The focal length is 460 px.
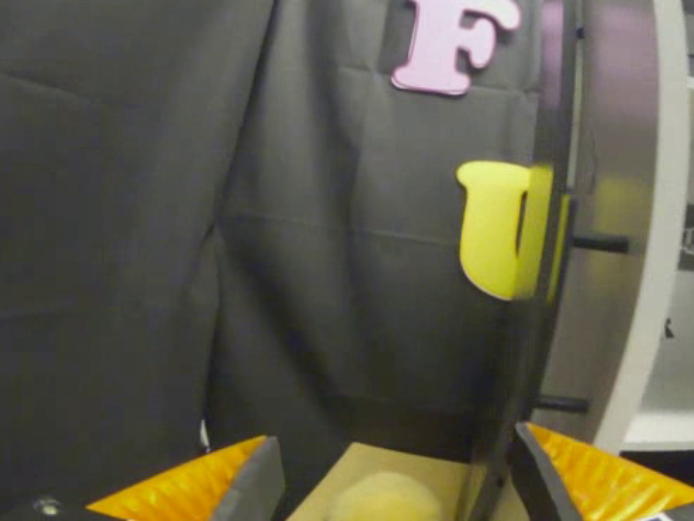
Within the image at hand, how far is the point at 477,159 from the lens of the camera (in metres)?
0.94

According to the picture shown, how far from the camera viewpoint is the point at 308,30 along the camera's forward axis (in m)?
1.00

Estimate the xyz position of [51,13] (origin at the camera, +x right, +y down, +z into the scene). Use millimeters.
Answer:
(-486, -415, 492)

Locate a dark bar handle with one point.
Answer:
[600,242]

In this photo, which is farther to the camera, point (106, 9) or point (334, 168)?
point (334, 168)

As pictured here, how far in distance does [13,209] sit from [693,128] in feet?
3.37

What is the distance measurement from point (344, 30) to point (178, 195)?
2.030ft

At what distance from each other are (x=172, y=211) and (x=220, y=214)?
161 mm

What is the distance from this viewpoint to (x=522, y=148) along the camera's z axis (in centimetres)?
91.7

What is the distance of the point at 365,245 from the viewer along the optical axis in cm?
97.7

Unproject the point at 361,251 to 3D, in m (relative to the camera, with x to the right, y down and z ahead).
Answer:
(0.030, -0.022, 0.979)

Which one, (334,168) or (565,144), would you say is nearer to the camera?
(565,144)

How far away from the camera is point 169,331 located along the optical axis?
2.919 ft

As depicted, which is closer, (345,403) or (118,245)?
(118,245)

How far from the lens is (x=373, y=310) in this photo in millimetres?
976

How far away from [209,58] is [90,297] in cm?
62.1

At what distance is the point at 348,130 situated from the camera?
0.99 m

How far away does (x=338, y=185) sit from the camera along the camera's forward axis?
0.99 metres
